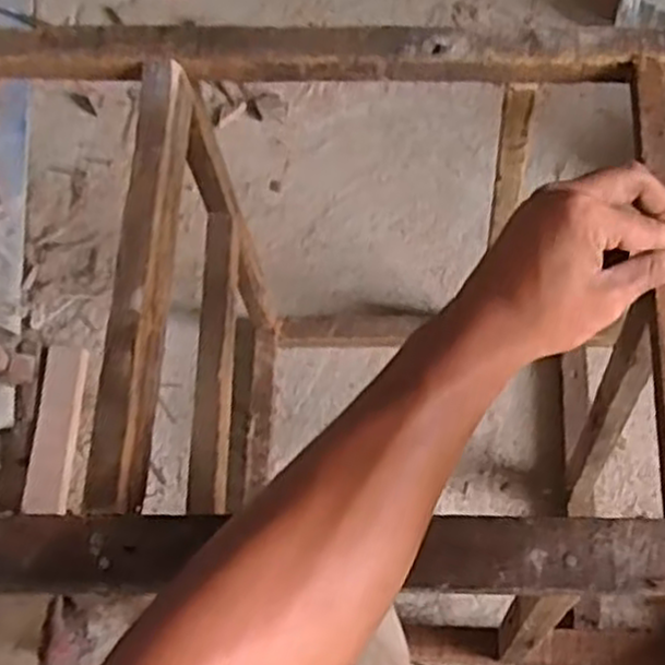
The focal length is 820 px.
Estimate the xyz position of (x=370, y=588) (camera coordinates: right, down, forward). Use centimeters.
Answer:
(1.7, 10.5, 32.8)

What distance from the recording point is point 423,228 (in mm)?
918

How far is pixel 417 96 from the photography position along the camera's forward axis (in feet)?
3.35

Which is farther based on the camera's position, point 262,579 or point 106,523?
point 106,523

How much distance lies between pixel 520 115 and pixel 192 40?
8.19 inches

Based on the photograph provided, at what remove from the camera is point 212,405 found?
59.9 centimetres

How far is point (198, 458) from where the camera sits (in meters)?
0.59

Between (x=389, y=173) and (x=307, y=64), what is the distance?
0.45m

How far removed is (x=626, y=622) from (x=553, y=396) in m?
0.23

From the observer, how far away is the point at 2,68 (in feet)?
1.77

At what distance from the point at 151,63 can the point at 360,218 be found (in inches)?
17.21

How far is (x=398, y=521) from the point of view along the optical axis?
0.34 meters

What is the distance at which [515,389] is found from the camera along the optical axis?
2.672 ft

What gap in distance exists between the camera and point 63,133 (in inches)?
40.54

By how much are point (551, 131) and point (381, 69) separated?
0.52m

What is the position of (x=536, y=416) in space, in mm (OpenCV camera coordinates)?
(207, 85, 797)

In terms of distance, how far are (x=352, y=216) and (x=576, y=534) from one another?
62.5cm

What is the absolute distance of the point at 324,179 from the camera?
96.4 cm

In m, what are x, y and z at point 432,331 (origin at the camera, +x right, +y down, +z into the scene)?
(0.051, 0.000, 0.400)

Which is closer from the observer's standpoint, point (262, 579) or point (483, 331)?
point (262, 579)
